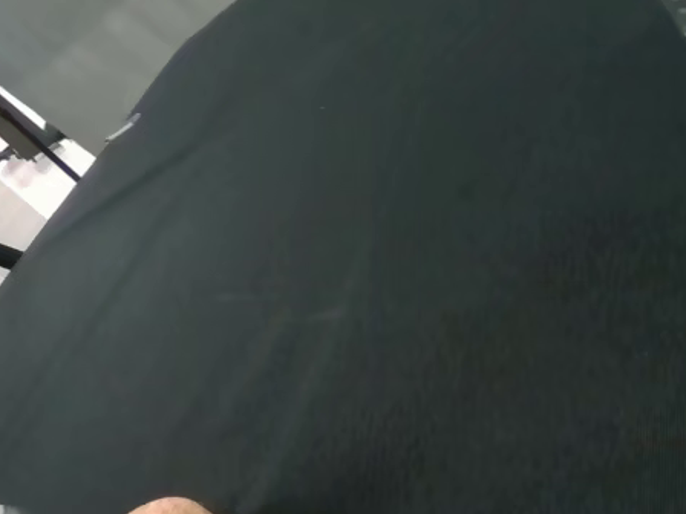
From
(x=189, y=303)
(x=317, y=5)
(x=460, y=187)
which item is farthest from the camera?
(x=317, y=5)

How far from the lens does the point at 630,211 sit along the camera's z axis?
0.26 meters

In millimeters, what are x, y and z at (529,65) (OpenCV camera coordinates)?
(73, -76, 371)

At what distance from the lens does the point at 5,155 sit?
5802mm

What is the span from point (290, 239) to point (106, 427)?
0.376 feet

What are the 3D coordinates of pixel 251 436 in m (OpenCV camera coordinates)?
(-0.031, 0.061, 0.314)

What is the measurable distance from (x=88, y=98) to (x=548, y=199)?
7.023 feet

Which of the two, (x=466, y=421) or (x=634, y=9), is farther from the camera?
(x=634, y=9)

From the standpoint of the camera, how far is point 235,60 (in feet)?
2.52

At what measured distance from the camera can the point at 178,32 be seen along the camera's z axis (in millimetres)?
2080

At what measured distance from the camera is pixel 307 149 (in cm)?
48.6

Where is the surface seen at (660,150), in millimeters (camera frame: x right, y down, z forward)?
(91, -30, 269)

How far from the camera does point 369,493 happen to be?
9.83 inches

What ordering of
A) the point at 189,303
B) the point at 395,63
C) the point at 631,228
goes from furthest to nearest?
the point at 395,63 → the point at 189,303 → the point at 631,228

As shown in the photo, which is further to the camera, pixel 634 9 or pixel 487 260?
pixel 634 9

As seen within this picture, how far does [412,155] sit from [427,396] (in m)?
0.15

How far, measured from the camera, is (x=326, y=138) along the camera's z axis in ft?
1.56

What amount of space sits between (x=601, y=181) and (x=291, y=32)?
454 millimetres

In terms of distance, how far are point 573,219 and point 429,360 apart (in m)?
0.06

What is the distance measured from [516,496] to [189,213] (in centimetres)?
37.0

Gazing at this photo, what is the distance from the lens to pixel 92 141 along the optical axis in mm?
2371

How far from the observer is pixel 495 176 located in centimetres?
32.5

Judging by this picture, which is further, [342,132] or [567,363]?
[342,132]
